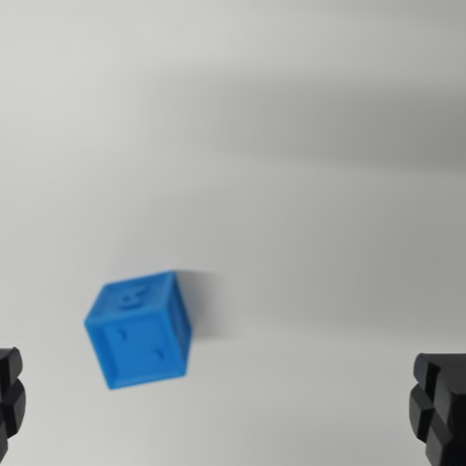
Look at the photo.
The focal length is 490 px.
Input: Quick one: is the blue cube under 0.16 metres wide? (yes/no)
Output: Yes
